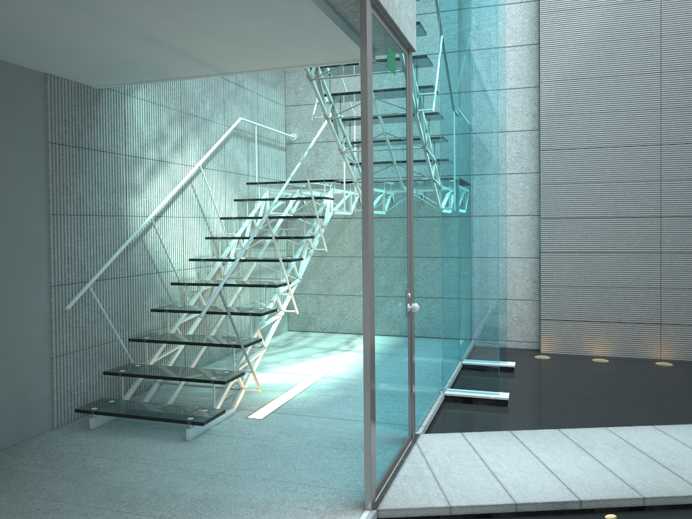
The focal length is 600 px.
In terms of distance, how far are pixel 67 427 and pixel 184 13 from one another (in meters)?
2.40

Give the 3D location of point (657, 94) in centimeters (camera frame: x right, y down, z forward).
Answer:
(269, -125, 518)

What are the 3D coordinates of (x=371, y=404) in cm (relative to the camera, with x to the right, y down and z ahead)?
(10, 66, 237)

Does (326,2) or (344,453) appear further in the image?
(344,453)

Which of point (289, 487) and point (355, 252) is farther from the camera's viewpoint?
point (355, 252)

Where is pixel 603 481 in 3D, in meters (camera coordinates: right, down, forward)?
(1.13, 1.06, 2.62)

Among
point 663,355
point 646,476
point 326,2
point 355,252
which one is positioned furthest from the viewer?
point 355,252

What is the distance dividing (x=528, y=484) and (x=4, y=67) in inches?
128

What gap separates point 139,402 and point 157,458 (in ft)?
2.12

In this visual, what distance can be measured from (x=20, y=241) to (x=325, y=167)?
3.56 m

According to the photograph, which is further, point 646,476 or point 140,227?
point 140,227

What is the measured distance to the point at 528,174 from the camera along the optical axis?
5.69 meters

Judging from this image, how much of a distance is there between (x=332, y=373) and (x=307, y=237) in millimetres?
1063

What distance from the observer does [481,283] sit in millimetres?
3990

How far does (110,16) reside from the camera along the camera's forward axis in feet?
8.08

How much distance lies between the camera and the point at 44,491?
258 centimetres

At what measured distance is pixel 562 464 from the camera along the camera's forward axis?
281 centimetres

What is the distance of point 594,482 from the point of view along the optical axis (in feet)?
8.56

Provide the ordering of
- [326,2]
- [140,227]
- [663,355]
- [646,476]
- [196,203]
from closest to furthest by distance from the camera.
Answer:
[326,2]
[646,476]
[140,227]
[196,203]
[663,355]

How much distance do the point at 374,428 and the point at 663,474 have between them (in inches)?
54.1

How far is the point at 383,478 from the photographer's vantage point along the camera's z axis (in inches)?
102

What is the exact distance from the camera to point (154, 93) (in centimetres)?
427

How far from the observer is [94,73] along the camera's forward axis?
3.36 meters
